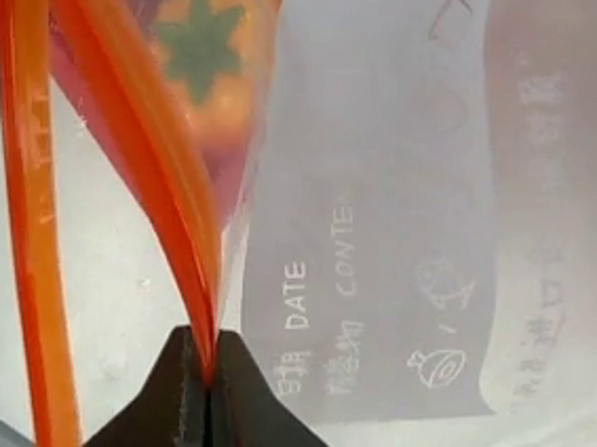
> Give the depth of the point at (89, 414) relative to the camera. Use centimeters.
About 46.0 cm from the camera.
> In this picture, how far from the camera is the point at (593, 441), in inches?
13.6 in or so.
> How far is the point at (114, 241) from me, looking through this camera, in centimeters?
43.8 cm, roughly.
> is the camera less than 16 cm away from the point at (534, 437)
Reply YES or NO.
NO.
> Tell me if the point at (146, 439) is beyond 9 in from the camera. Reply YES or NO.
NO.
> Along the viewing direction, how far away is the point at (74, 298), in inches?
Close to 17.9 in.
